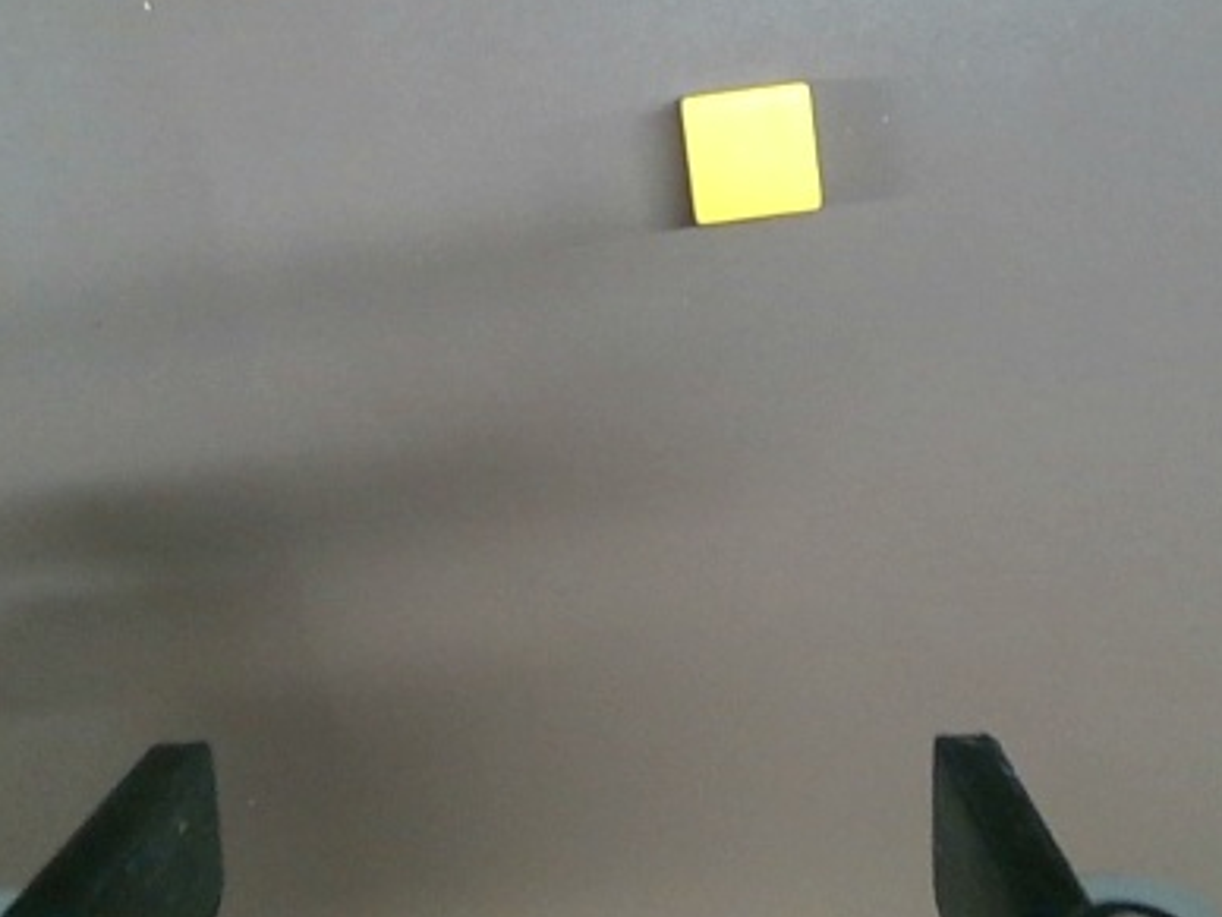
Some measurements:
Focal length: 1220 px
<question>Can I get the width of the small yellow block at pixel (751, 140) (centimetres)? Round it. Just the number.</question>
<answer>5</answer>
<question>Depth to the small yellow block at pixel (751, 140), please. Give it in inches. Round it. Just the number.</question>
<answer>20</answer>
